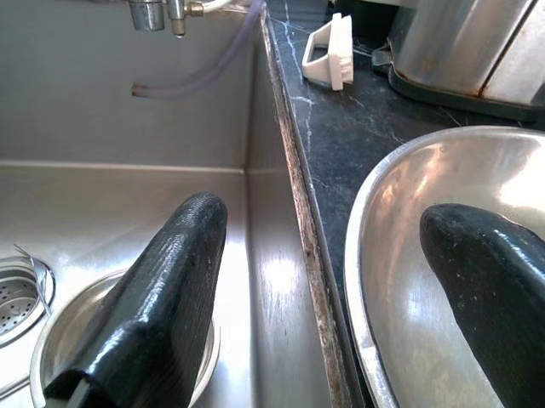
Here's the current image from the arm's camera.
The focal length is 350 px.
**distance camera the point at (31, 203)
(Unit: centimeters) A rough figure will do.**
It's about 43 centimeters away.

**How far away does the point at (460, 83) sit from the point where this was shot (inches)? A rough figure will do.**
That's 9 inches.

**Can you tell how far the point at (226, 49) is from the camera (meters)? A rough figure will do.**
It's roughly 0.38 meters from the lens.

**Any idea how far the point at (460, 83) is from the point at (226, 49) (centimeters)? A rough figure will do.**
~25 centimeters

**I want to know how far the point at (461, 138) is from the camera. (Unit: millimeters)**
Roughly 131 millimeters.

